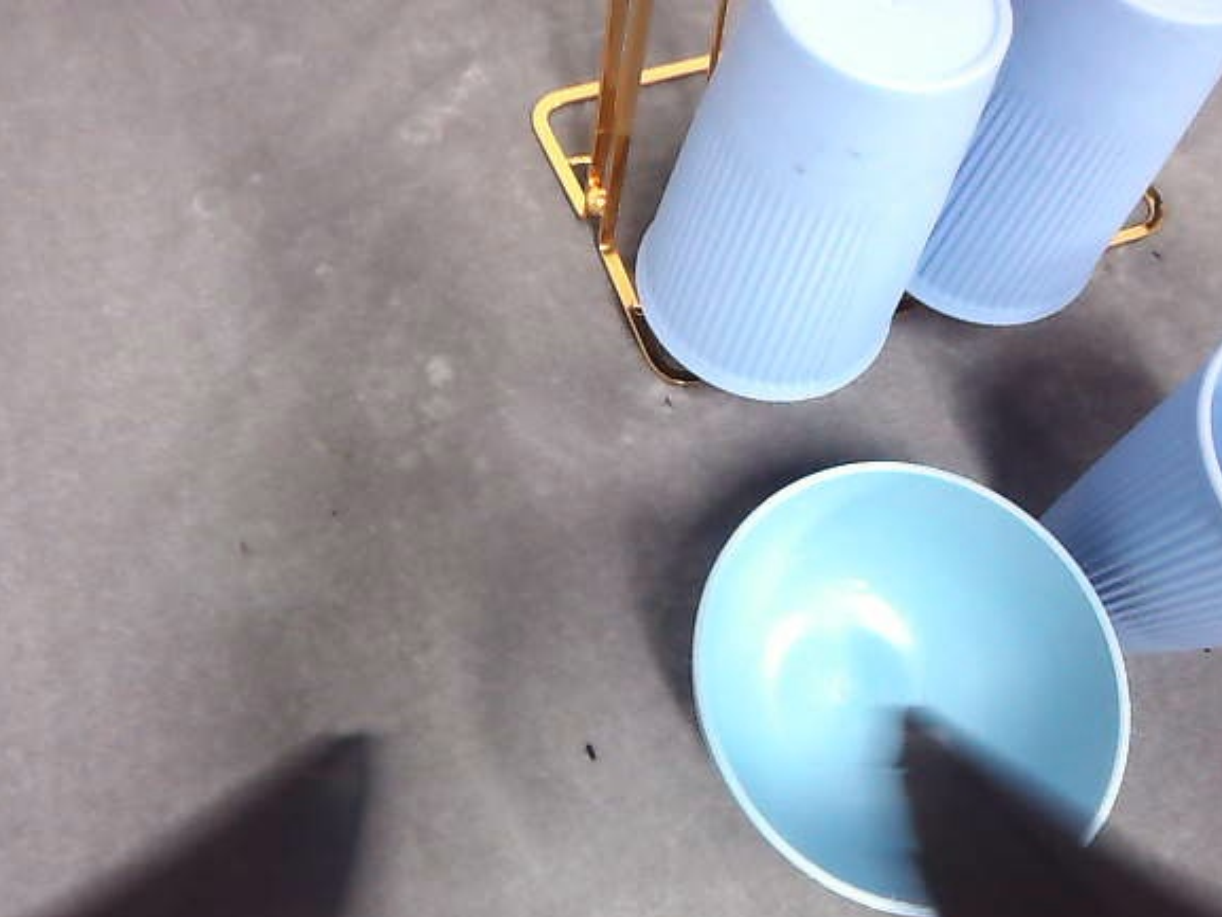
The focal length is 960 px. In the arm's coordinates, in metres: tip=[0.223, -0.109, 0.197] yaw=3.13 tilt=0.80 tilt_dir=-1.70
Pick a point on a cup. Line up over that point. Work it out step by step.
Cup: at (1178, 524)
Going straight down, the gripper lands at: (569, 863)
Error right in the picture ≈ 0.158 m
Error up in the picture ≈ 0.082 m
Picture right, in the arm's axes = (cos(yaw), sin(yaw)) = (cos(3.13), sin(3.13)) = (-1.000, 0.012)
Picture up, in the arm's axes = (-sin(yaw), cos(yaw)) = (-0.012, -1.000)
Move = error right × picture right + error up × picture up = 0.158 × (-1.000, 0.012) + 0.082 × (-0.012, -1.000) = (-0.159, -0.080) m
Target = tip + move = (0.223, -0.109) + (-0.159, -0.080) = (0.064, -0.189) m
Length of the move = √((-0.159)² + (-0.080)²) = 0.178 m
Already lined up (within 0.02 m)? 0.178 ≥ 0.02, so no
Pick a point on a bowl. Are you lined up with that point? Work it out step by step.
Bowl: at (882, 587)
Going straight down, the gripper lands at: (569, 863)
Error right in the picture ≈ 0.100 m
Error up in the picture ≈ 0.085 m
Picture right, in the arm's axes = (cos(yaw), sin(yaw)) = (cos(3.13), sin(3.13)) = (-1.000, 0.012)
Picture up, in the arm's axes = (-sin(yaw), cos(yaw)) = (-0.012, -1.000)
Move = error right × picture right + error up × picture up = 0.100 × (-1.000, 0.012) + 0.085 × (-0.012, -1.000) = (-0.101, -0.084) m
Target = tip + move = (0.223, -0.109) + (-0.101, -0.084) = (0.122, -0.193) m
Length of the move = √((-0.101)² + (-0.084)²) = 0.131 m
Lined up (within 0.02 m)? 0.131 ≥ 0.02, so no
